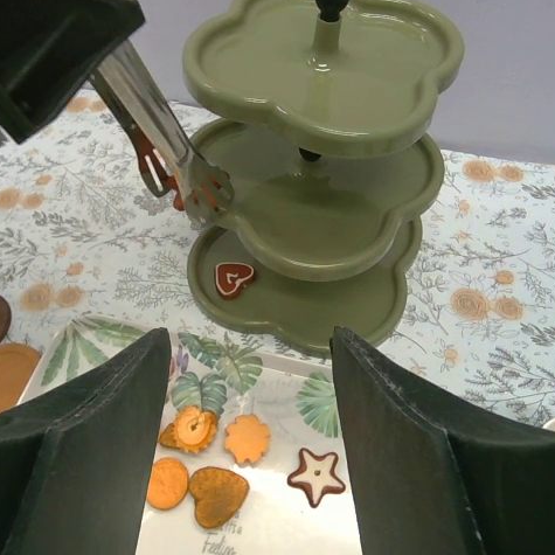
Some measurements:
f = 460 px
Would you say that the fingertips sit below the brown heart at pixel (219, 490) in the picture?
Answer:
No.
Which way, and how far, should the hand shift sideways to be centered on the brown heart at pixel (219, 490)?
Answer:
About 1.2 in to the left.
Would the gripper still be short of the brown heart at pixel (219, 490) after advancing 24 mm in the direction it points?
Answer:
yes
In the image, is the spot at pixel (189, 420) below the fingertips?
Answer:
Yes.
